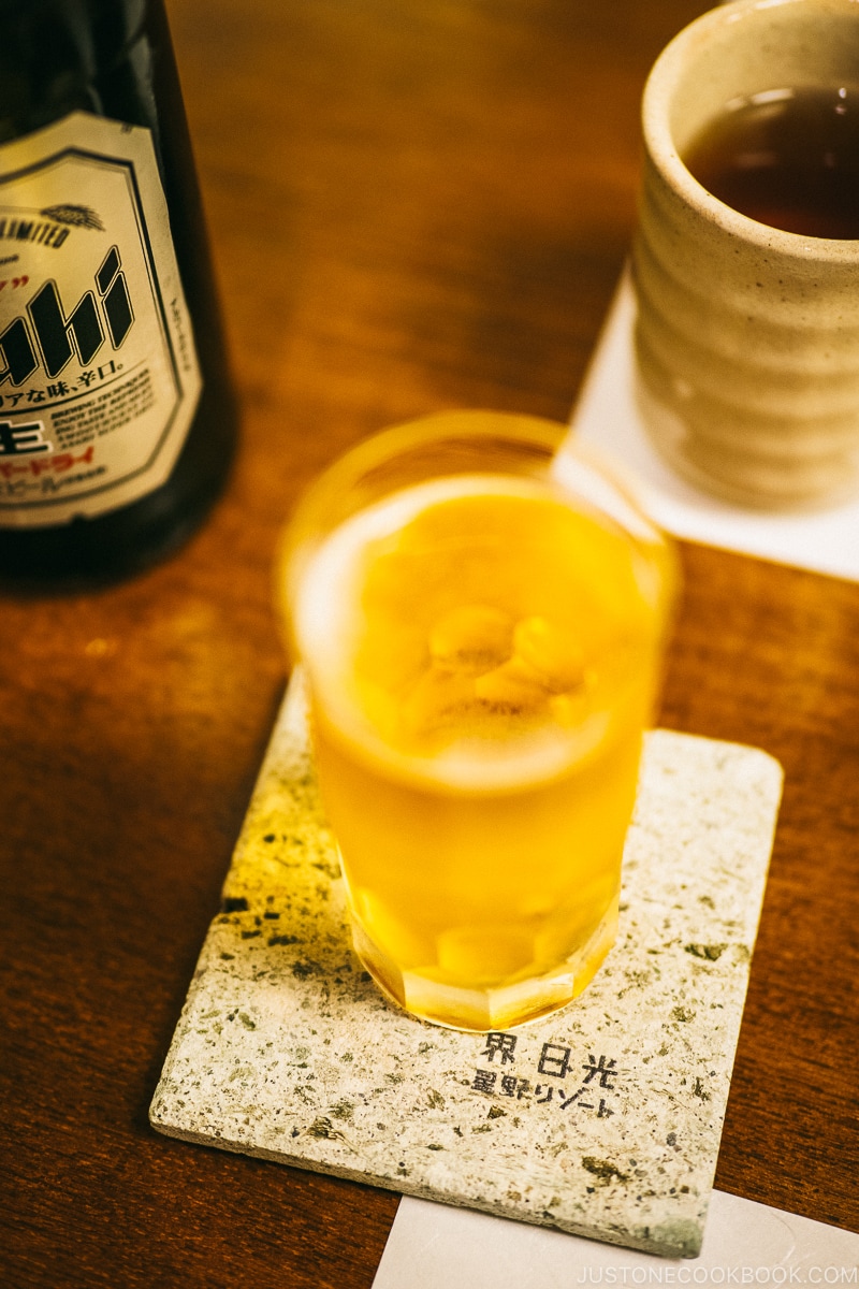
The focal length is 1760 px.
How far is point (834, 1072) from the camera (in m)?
0.292
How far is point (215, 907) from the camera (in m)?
0.311
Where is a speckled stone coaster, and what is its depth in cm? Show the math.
Location: (485, 1097)
Edges: (172, 1051), (743, 994)
Apparent size = √((743 − 172)² + (1051 − 994)²) = 574 px
Physical size ≈ 9.4 cm
Depth = focal length × physical size / apparent size = 1760 × 9.4 / 574 = 28.8 cm
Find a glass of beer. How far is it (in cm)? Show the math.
Location: (479, 705)
Edges: (464, 411), (484, 1030)
Apparent size = √((484 − 464)² + (1030 − 411)²) = 619 px
Physical size ≈ 9.5 cm
Depth = focal length × physical size / apparent size = 1760 × 9.5 / 619 = 27.0 cm
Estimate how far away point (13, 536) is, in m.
0.327
